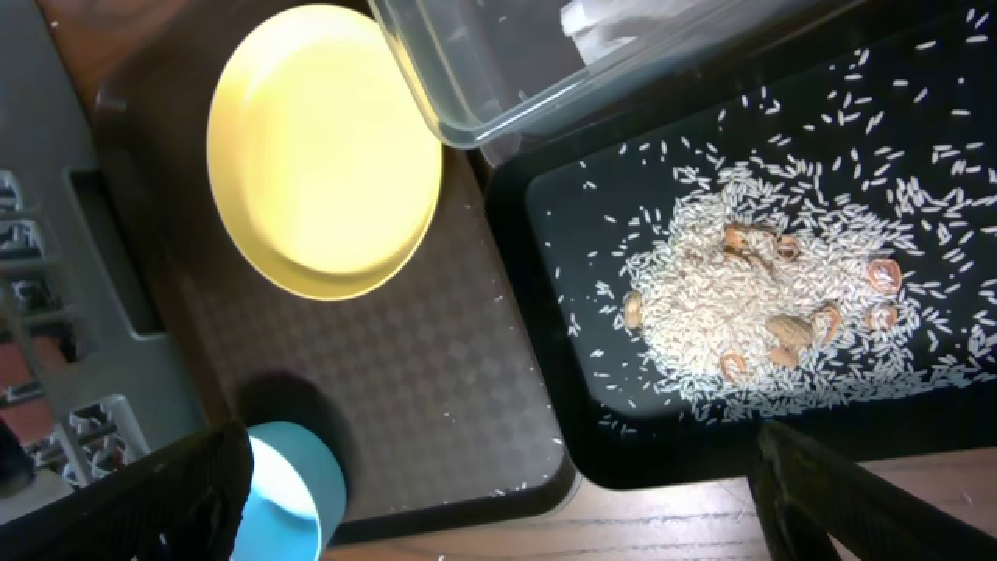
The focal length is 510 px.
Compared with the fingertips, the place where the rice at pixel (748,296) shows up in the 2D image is higher.
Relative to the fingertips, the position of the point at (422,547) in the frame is lower.
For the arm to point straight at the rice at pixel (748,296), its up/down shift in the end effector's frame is 4.6 centimetres down.
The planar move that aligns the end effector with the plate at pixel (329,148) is 11.3 centimetres to the left and 1.0 centimetres up.
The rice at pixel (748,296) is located 21.5 centimetres from the end effector's fingertips.
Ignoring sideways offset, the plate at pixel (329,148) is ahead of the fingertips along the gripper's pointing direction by 27.3 centimetres.
